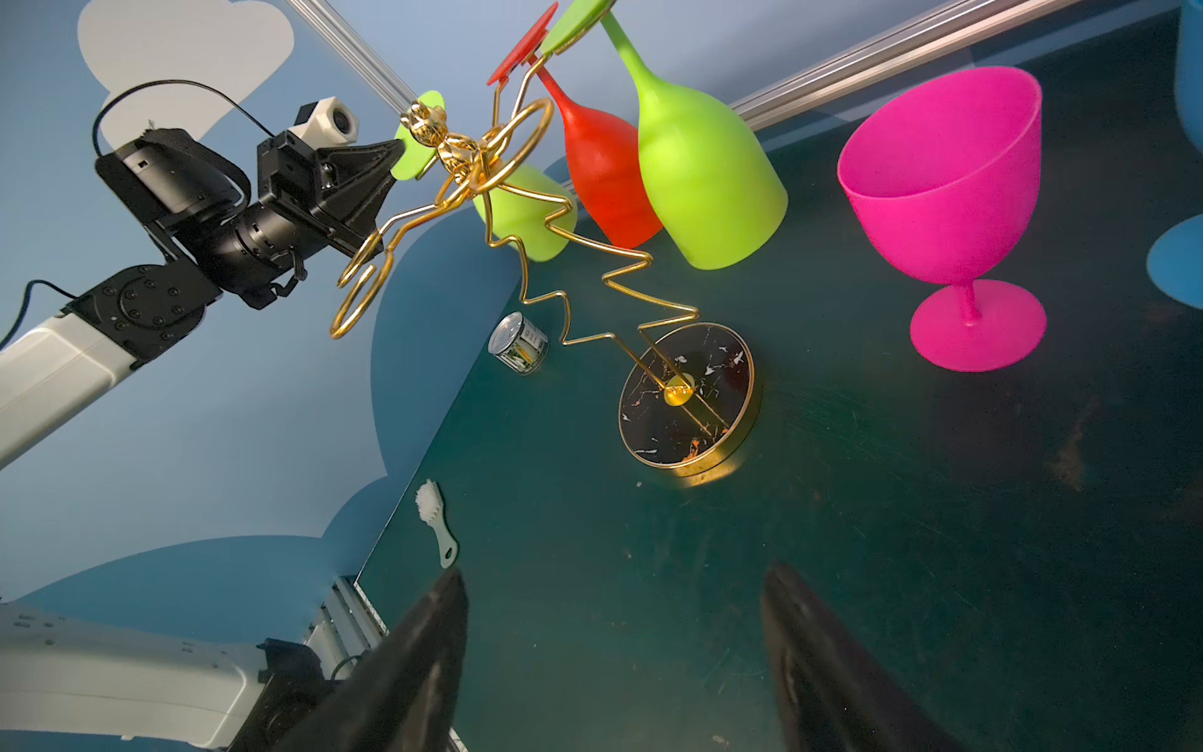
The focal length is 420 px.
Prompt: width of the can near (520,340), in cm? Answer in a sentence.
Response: The true width of the can near (520,340) is 9.2 cm.

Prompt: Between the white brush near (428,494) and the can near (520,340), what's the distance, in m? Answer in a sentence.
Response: The straight-line distance between the white brush near (428,494) and the can near (520,340) is 0.267 m.

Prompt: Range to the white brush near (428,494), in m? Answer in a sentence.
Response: The depth of the white brush near (428,494) is 0.656 m.

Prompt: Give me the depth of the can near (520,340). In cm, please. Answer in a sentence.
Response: The can near (520,340) is at a depth of 64.7 cm.

